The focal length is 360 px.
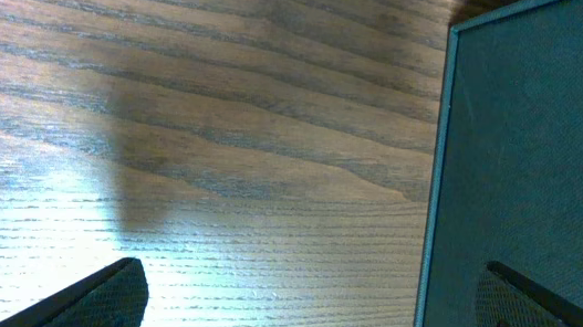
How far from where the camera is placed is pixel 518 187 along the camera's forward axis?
0.12 m

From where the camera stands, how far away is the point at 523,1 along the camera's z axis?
0.12 meters

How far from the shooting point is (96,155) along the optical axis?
128 millimetres

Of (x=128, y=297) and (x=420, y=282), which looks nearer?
(x=128, y=297)

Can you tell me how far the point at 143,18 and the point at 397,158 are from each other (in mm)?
115

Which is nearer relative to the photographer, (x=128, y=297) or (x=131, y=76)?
(x=128, y=297)

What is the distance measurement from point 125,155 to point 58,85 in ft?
0.10

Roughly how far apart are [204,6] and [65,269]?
106 mm

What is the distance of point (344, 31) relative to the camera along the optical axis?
14.4 centimetres

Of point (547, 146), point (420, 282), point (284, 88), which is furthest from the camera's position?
point (420, 282)

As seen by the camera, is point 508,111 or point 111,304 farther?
point 508,111

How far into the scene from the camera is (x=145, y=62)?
0.13 meters

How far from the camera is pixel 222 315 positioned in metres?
0.15

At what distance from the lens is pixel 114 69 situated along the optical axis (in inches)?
4.94

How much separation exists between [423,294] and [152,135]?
13.9cm

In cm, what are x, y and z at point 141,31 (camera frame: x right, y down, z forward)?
(-5.2, -4.6, 12.6)

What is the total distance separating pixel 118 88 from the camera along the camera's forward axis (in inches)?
4.99

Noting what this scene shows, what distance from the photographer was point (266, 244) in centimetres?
14.8

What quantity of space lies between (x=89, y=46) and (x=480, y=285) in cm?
14.1

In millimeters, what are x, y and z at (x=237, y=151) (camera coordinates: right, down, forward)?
(-21, -5, 140)

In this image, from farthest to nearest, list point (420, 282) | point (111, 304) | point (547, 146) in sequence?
1. point (420, 282)
2. point (547, 146)
3. point (111, 304)

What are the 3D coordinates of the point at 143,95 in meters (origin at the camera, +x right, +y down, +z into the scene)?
(-0.052, -0.024, 0.129)

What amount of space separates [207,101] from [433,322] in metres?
0.14
